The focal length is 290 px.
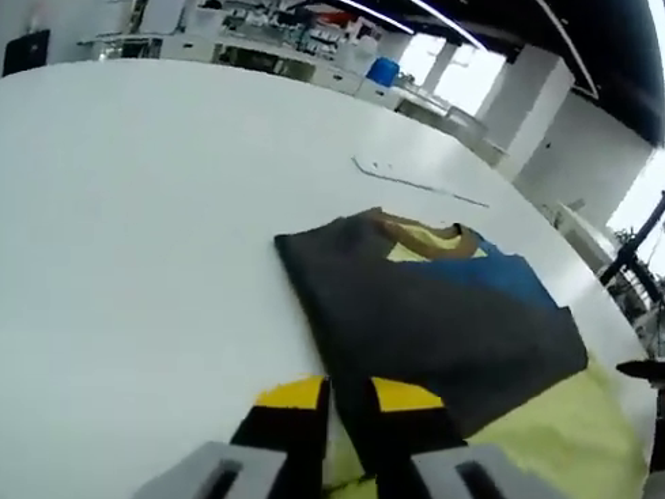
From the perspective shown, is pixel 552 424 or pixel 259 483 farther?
pixel 552 424

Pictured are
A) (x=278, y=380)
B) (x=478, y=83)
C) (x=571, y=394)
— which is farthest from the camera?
(x=478, y=83)

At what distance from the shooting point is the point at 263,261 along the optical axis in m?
0.187

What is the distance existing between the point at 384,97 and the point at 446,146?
66.31 inches

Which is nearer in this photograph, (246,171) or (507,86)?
(246,171)

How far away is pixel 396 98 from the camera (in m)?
2.224

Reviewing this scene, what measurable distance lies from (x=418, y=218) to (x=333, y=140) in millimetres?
198

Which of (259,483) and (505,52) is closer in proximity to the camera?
(259,483)

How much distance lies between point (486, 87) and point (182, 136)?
5822mm

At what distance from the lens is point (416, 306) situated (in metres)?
0.192

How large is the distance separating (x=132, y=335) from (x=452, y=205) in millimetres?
427

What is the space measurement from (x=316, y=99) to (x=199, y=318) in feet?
2.106

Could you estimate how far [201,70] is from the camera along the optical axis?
1.914 ft

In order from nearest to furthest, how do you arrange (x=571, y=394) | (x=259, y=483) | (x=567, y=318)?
1. (x=259, y=483)
2. (x=571, y=394)
3. (x=567, y=318)

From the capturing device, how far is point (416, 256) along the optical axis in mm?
250

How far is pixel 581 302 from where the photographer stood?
1.188ft

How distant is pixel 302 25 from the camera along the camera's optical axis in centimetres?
442.0

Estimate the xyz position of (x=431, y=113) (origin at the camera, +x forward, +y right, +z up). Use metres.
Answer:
(2.744, 1.068, 1.499)

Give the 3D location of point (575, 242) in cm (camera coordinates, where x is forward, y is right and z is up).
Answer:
(173.4, 201.3, 7.8)

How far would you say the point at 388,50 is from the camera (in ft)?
19.192

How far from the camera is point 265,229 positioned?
8.40 inches

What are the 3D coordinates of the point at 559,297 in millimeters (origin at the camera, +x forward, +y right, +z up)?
(333, 349, -70)

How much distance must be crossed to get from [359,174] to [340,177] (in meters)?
0.039
